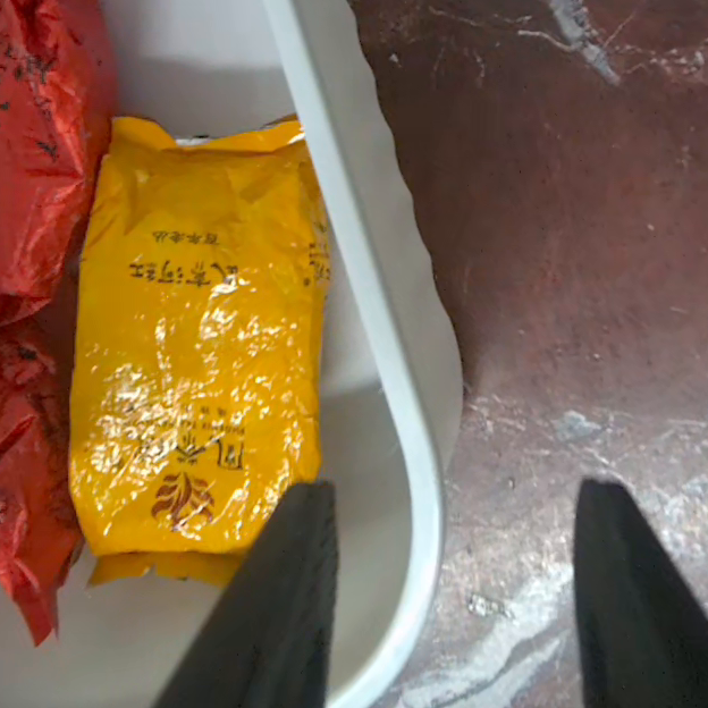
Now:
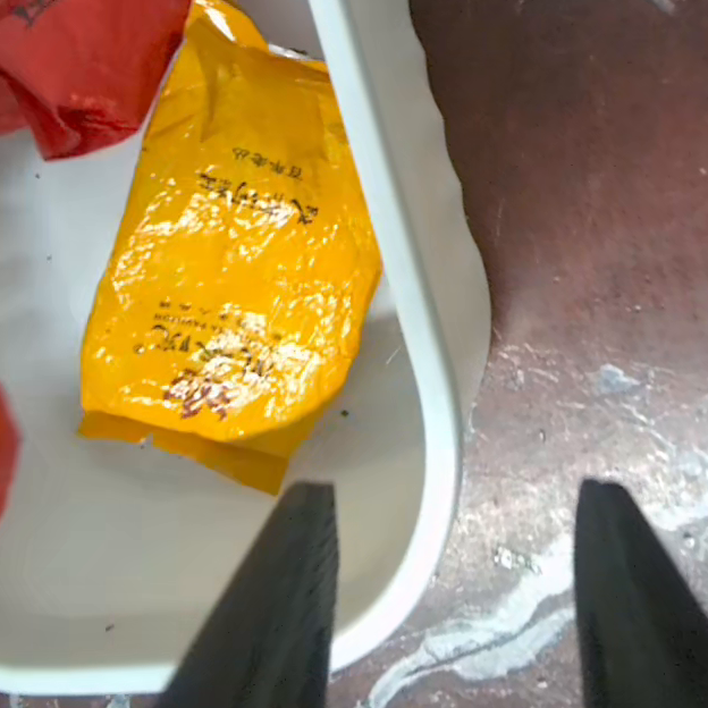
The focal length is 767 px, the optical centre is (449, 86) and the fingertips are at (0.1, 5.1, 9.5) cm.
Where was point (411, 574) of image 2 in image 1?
[398, 618]
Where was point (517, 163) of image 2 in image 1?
[482, 227]
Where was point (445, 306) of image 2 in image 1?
[422, 365]
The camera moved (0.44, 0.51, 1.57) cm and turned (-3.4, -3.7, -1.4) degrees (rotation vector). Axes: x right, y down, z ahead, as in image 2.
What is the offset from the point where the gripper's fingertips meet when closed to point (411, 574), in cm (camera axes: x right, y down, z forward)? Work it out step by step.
Match in image 1: (398, 618)
Lens distortion: small
Corrected for the turn = (398, 618) rotated by (3.4, 3.7, 1.4) degrees = (437, 551)
Disparity in x = 437 - 411 = 26 px
Pixels from centre = 437 - 449 = -12 px
Depth = (focal length × move right - pixels from centre × move ahead) / disparity = (767 × 0.44 - (-12) × 1.57) / 26 = (337.48 - (-18.84)) / 26 = 356.32 / 26 = 13.7 cm
Right of the camera ≈ -0.7 cm
Down from the camera ≈ 8.2 cm
Offset = (right, down, depth) - fingertips = (-0.7, 8.2, 13.7) - (0.1, 5.1, 9.5) = (-0.8, 3.1, 4.2) cm
Between the fingers? no
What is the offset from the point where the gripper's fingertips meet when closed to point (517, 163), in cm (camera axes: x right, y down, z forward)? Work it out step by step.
Match in image 1: (482, 227)
Lens distortion: small, but non-square pixels can throw off triangulation
Depth by eye ≈ 18.9 cm
Right of the camera = (x - centre x) × depth / focal length = (517 - 449) × 18.9 / 767 = 1.7 cm
Down from the camera = (y - centre y) × depth / focal length = (163 - 86) × 18.9 / 767 = 1.9 cm
Offset = (right, down, depth) - fingertips = (1.7, 1.9, 18.9) - (0.1, 5.1, 9.5) = (1.6, -3.2, 9.4) cm
Between the fingers? no
